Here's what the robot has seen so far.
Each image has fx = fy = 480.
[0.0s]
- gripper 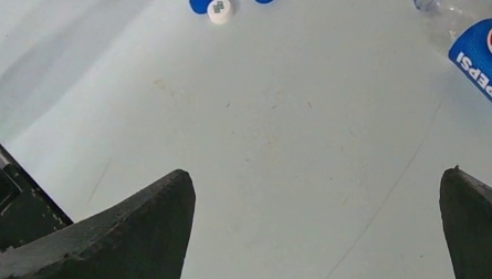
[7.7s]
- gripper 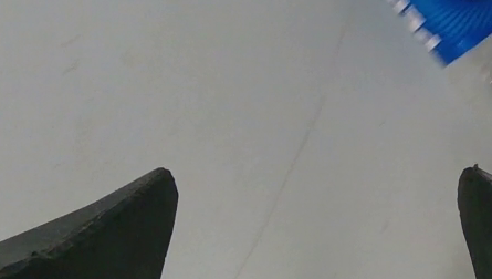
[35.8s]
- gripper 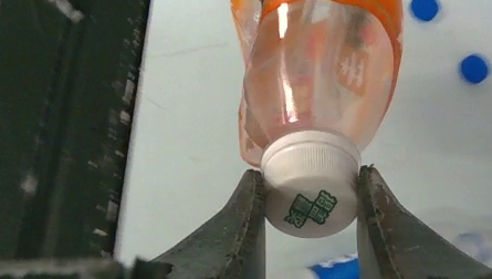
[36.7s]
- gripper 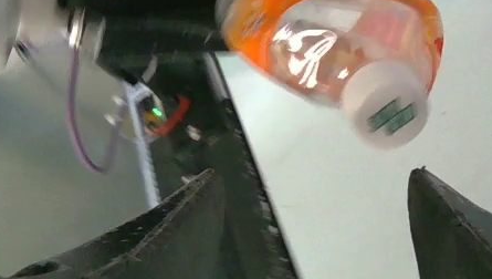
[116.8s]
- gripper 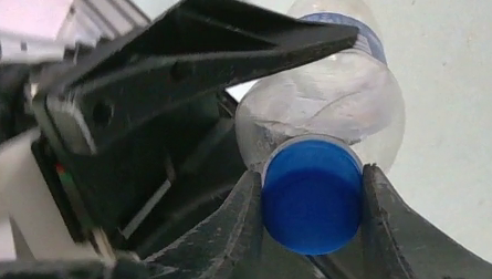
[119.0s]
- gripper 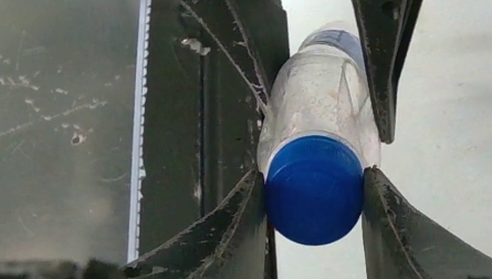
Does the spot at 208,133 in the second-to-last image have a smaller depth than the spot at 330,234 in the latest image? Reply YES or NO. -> NO.
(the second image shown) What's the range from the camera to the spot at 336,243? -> 29.6 cm.
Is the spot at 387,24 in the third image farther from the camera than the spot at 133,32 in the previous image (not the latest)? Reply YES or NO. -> NO.
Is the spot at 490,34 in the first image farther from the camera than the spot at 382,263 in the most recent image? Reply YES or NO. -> YES.
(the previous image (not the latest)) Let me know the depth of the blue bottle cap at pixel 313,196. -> 12.8 cm.
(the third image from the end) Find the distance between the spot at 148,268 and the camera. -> 9.0 cm.
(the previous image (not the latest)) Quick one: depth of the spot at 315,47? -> 19.4 cm.
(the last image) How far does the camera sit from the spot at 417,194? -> 41.4 cm.
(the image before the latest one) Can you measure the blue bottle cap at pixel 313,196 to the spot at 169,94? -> 7.5 cm.
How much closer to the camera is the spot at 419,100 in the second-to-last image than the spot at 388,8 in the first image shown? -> 10.1 cm.
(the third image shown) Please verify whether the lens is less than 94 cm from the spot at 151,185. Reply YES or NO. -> YES.
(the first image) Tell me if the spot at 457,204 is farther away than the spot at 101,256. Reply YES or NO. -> YES.
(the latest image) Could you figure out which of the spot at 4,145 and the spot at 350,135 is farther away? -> The spot at 4,145.
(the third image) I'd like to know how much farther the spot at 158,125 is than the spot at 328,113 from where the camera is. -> 27.9 cm.
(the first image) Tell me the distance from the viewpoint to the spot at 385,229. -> 41.9 cm.
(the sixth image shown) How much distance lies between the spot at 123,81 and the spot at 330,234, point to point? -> 42.1 cm.
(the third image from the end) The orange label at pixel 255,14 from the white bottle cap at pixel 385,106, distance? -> 7.6 cm.
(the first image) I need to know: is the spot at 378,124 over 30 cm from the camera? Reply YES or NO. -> YES.
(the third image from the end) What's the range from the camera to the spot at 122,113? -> 64.7 cm.
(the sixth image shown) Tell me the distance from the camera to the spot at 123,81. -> 51.7 cm.
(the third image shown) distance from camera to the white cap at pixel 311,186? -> 12.7 cm.
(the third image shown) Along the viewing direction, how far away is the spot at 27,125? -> 40.3 cm.
